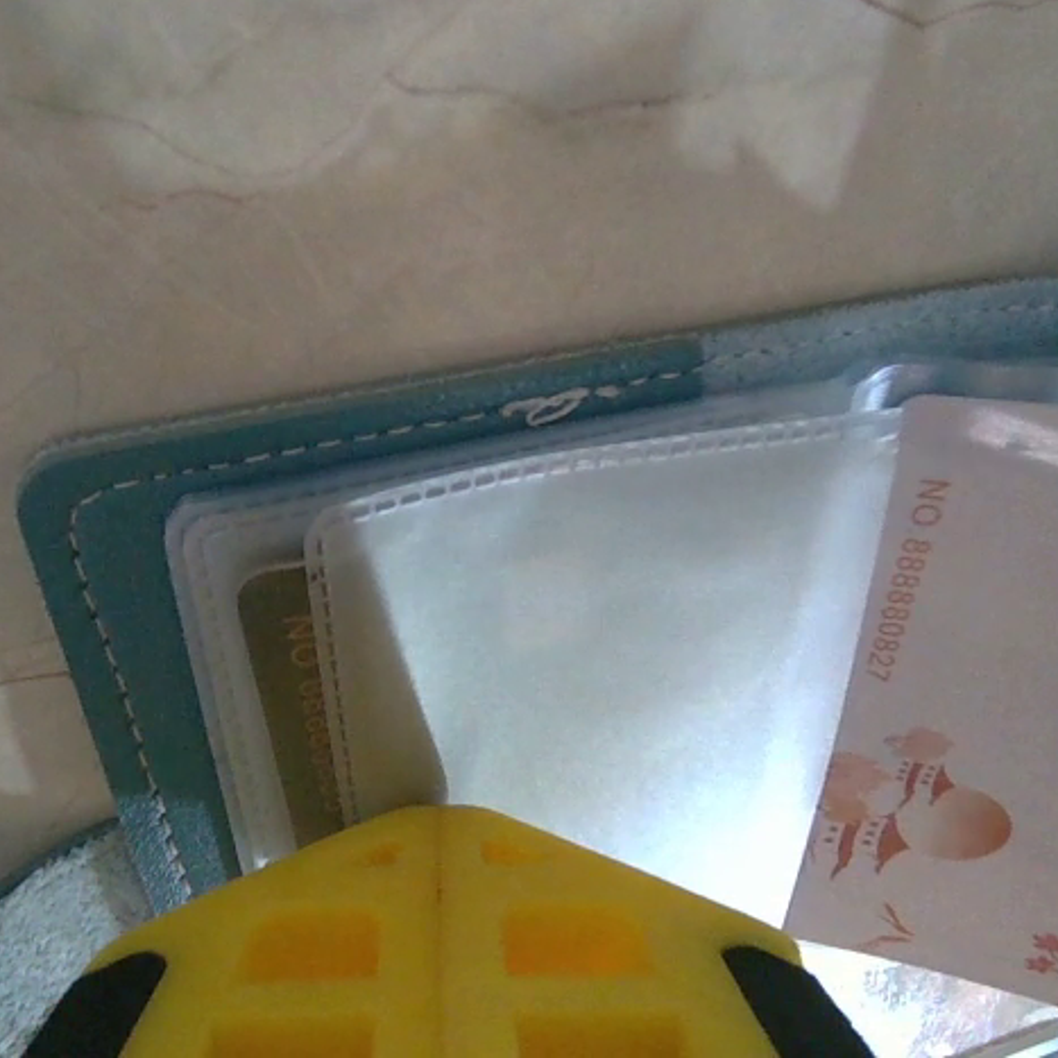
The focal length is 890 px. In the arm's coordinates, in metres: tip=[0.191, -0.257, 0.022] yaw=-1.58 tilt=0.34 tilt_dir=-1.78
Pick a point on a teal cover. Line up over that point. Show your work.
Teal cover: pixel (100, 594)
Spot straight below the gripper: (413, 795)
Offset right in the image ≈ -0.026 m
Offset up in the image ≈ 0.037 m
Image right, in the arm's axes = (cos(yaw), sin(yaw)) = (cos(-1.58), sin(-1.58)) = (-0.009, -1.000)
Image up, in the arm's axes = (-sin(yaw), cos(yaw)) = (1.000, -0.009)
Move = offset right × image right + offset up × image up = -0.026 × (-0.009, -1.000) + 0.037 × (1.000, -0.009) = (0.037, 0.026) m
New position = tip + move = (0.191, -0.257) + (0.037, 0.026) = (0.228, -0.231) m
Distance to move = √(0.037² + 0.026²) = 0.045 m
Lined up to begin with (within 0.02 m)? 0.045 ≥ 0.02, so no
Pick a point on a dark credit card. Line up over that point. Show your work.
Dark credit card: pixel (288, 696)
Spot straight below the gripper: (413, 795)
Offset right in the image ≈ -0.013 m
Offset up in the image ≈ 0.025 m
Image right, in the arm's axes = (cos(yaw), sin(yaw)) = (cos(-1.58), sin(-1.58)) = (-0.009, -1.000)
Image up, in the arm's axes = (-sin(yaw), cos(yaw)) = (1.000, -0.009)
Move = offset right × image right + offset up × image up = -0.013 × (-0.009, -1.000) + 0.025 × (1.000, -0.009) = (0.025, 0.013) m
New position = tip + move = (0.191, -0.257) + (0.025, 0.013) = (0.216, -0.244) m
Distance to move = √(0.025² + 0.013²) = 0.028 m
Lined up to begin with (within 0.02 m)? 0.028 ≥ 0.02, so no
